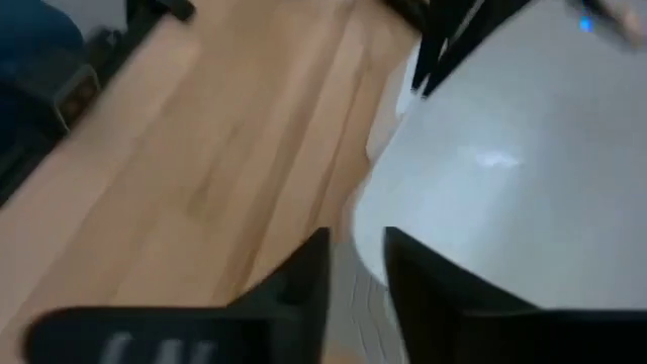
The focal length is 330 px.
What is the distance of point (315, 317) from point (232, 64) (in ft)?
1.122

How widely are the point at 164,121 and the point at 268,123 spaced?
4.05 inches

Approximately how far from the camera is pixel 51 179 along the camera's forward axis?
24.2 cm

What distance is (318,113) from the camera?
0.395 meters

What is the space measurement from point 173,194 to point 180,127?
0.212ft

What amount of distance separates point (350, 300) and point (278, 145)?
0.177 m

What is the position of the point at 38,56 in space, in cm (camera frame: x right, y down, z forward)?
(-19.2, -8.5, 21.8)

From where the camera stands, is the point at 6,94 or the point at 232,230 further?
the point at 232,230

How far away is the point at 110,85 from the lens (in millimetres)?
284

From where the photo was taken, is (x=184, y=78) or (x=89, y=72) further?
(x=184, y=78)

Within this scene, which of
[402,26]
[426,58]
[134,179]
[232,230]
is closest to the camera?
[426,58]

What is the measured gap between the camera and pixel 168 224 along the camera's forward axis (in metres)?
0.274

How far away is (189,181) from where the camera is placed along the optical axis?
0.294 meters

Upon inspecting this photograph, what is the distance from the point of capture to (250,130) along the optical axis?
341 millimetres

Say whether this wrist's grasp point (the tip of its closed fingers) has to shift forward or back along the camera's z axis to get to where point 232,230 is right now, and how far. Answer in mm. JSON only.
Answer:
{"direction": "forward", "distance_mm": 191}

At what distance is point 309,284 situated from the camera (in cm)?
6.6

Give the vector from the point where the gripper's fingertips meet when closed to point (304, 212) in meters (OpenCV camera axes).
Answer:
(-0.033, 0.012, 0.235)

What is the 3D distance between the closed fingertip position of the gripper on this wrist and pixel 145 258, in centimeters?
21.8

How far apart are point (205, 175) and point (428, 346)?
27.1 centimetres

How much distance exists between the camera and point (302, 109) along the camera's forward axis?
385mm

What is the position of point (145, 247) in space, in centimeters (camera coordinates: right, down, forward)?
(-14.5, 5.1, 26.1)

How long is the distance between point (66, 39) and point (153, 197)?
5.75 inches

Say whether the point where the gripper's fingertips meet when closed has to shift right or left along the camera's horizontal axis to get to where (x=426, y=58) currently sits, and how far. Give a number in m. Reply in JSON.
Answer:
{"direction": "right", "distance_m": 0.037}

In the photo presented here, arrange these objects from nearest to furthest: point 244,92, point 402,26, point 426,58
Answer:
1. point 426,58
2. point 244,92
3. point 402,26

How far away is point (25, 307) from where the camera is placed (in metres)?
0.215

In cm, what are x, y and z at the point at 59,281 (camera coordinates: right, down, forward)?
(-18.7, 6.9, 22.7)

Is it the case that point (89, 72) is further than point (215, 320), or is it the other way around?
point (89, 72)
